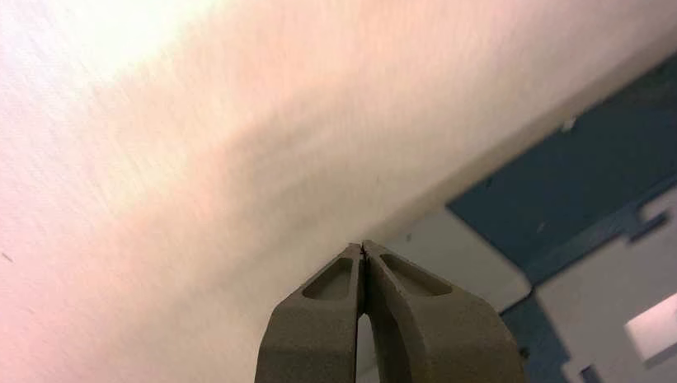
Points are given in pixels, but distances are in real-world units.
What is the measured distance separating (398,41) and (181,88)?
11.2 cm

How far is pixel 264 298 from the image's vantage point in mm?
216

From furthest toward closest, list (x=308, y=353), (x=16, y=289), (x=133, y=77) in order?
(x=16, y=289), (x=133, y=77), (x=308, y=353)

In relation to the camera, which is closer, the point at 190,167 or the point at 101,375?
the point at 190,167

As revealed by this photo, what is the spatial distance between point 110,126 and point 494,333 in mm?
194

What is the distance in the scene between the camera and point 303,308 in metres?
0.084

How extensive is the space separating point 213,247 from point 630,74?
254 millimetres

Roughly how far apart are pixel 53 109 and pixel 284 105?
11.4cm

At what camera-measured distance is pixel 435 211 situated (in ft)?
0.688

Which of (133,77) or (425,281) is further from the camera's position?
(133,77)

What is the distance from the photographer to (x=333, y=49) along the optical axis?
18.1 centimetres

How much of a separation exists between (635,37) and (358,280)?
0.690 feet

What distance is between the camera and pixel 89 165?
0.608 ft

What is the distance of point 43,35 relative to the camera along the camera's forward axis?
0.168 m

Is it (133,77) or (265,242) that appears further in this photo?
(265,242)

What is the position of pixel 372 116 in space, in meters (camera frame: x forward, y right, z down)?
(0.192, 0.018, -0.040)

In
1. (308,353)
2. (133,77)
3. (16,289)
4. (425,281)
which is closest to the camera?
(308,353)

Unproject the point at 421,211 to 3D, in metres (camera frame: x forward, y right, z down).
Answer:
(0.209, 0.049, 0.012)

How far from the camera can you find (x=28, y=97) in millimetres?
174

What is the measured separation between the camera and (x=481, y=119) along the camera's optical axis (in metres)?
0.198

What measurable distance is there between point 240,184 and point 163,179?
4.0 cm

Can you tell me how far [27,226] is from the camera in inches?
7.52

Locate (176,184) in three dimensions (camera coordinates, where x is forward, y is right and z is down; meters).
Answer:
(0.192, -0.088, -0.004)
